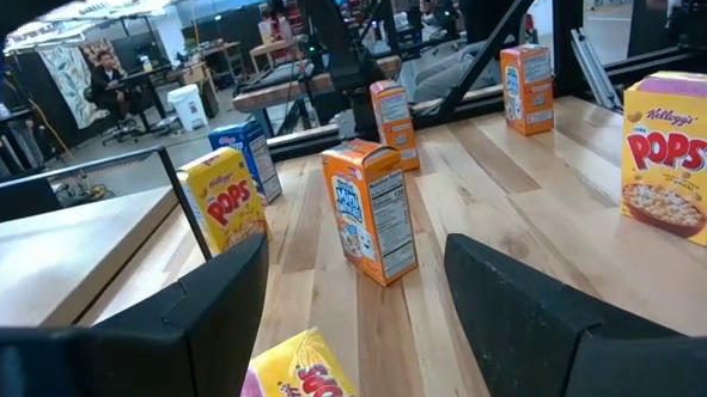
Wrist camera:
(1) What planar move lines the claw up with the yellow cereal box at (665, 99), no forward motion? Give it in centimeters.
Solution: Right: 24.9 centimeters, up: 1.6 centimeters
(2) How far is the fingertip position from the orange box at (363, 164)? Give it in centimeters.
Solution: 21.0 centimeters
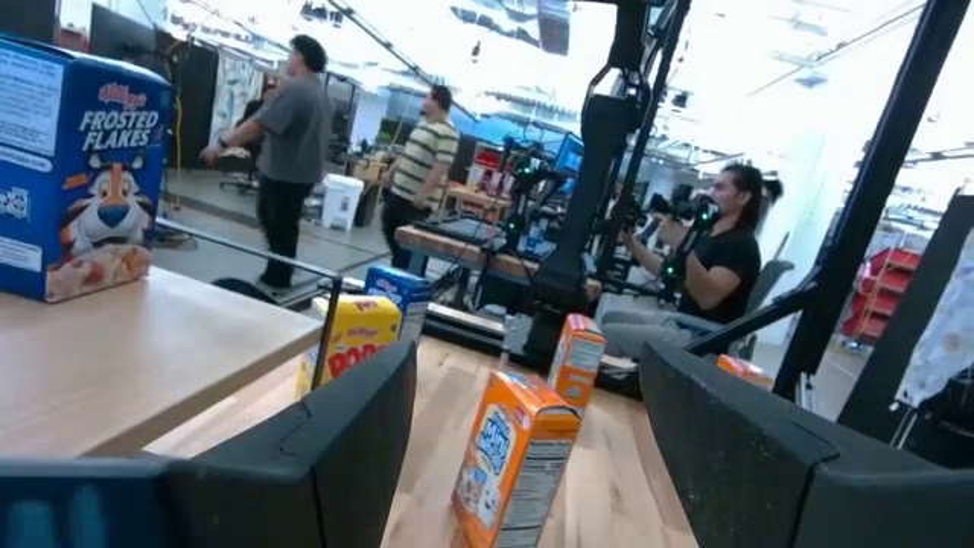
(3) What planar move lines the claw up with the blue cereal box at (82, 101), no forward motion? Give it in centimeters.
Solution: Left: 20.7 centimeters, up: 5.5 centimeters
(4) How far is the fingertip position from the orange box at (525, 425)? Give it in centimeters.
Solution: 24.1 centimeters
